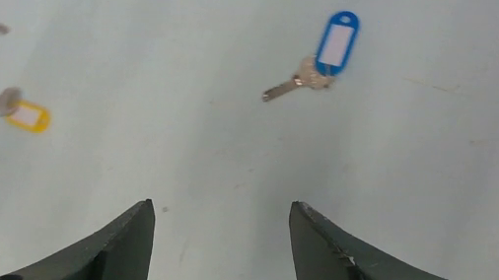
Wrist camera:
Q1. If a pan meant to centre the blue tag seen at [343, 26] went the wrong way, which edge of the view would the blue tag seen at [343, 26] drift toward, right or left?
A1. Right

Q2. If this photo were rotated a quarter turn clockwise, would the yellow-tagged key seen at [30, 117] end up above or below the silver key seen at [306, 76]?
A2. Above

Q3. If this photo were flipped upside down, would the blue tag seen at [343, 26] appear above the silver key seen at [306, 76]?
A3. No

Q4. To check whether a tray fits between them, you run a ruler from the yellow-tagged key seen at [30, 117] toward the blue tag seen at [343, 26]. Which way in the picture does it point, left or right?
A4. Right

